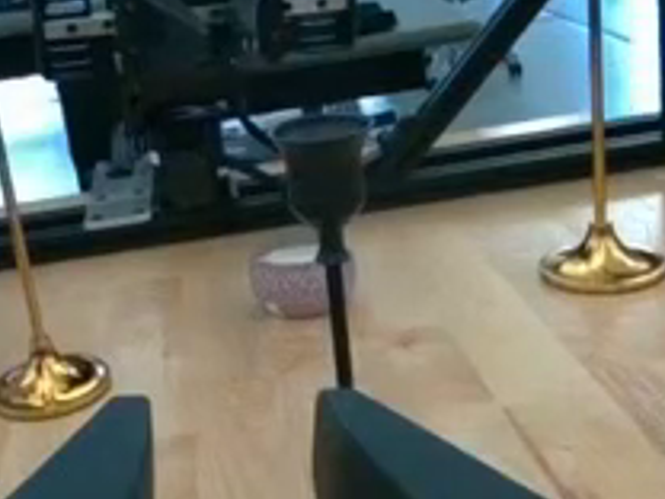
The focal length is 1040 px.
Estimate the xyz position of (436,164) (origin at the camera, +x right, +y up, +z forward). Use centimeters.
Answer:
(7.4, 6.4, 81.0)

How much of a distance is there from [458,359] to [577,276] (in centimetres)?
11.1

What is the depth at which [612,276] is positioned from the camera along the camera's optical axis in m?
0.61

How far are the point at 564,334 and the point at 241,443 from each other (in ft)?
0.59

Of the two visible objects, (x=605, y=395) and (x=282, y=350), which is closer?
(x=605, y=395)

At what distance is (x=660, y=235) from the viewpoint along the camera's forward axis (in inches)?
26.58

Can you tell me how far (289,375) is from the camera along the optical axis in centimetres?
54.2

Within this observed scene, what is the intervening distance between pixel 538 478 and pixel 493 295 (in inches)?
7.44

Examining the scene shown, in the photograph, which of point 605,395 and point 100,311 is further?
point 100,311

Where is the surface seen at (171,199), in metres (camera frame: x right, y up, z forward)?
(-0.122, 0.037, 0.765)

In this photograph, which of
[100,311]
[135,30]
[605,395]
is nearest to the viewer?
[605,395]

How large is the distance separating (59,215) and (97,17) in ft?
0.86

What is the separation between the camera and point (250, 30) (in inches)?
22.78

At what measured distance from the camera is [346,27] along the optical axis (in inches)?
24.09

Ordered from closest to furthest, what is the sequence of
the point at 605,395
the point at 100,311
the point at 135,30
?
the point at 605,395
the point at 135,30
the point at 100,311

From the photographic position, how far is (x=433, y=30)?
3.537 feet

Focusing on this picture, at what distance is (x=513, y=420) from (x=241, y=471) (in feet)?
0.40

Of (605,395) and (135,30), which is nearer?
(605,395)

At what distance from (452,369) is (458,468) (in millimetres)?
452

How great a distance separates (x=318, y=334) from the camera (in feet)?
1.92

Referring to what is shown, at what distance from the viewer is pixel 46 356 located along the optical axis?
1.763ft

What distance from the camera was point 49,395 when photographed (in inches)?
20.81

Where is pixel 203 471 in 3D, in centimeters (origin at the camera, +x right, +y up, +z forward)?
(-5.9, -9.9, 46.0)
